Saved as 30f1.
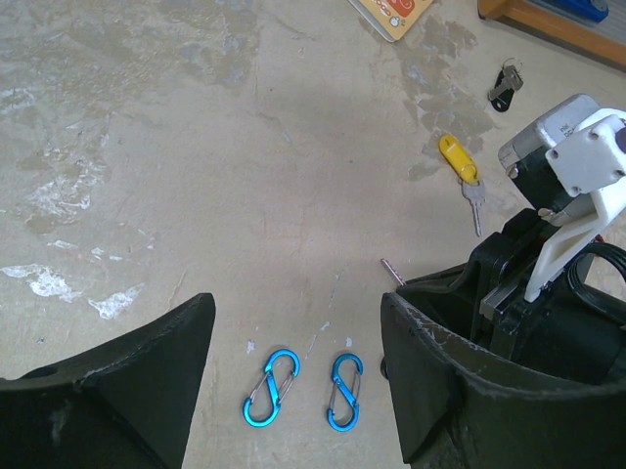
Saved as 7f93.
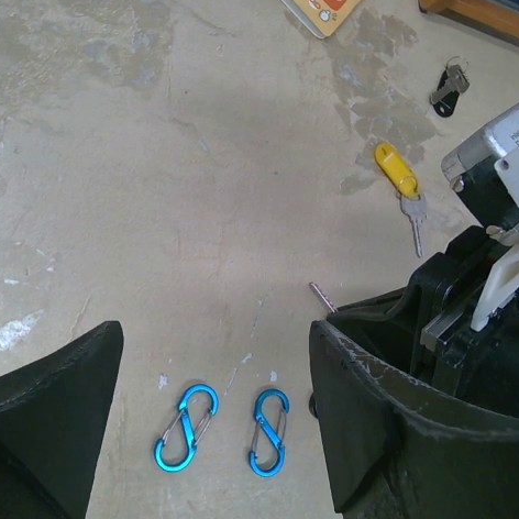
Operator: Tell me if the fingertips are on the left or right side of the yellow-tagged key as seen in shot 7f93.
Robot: Left
